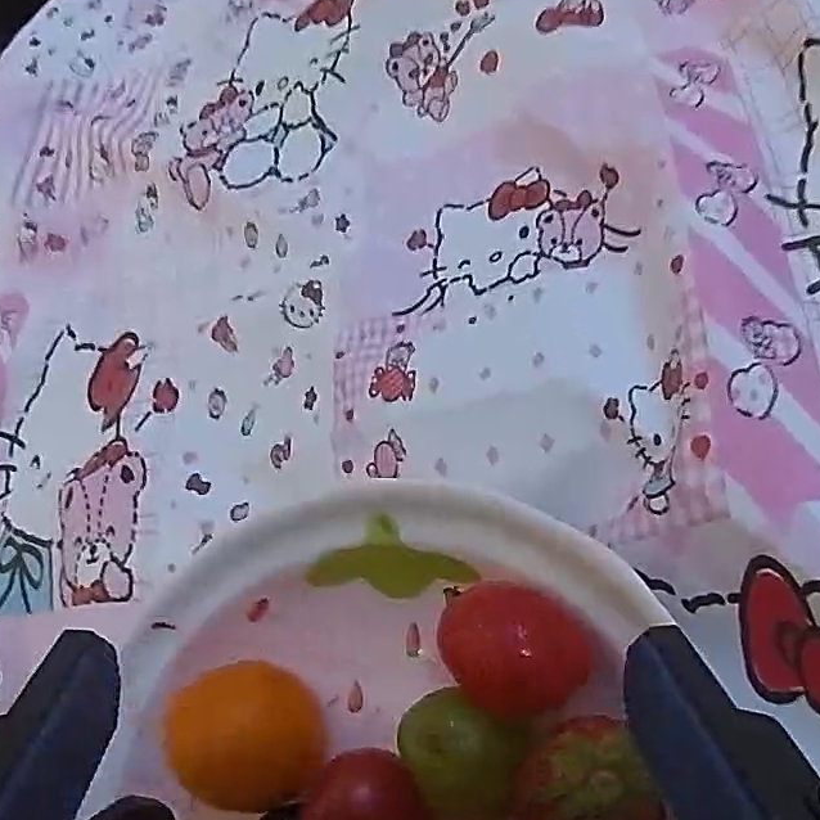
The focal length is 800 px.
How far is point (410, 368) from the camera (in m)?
0.229
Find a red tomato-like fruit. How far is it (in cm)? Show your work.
Location: (513, 645)
Opposite edges: (464, 693), (557, 600)
Size in the image = sqrt((557 - 464)^2 + (693 - 600)^2) = 132 px
True size: about 2.9 cm
Distance = focal length * true size / size in the image = 800 * 2.9 / 132 = 17.6 cm
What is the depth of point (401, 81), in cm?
29.9
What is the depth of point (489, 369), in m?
0.213
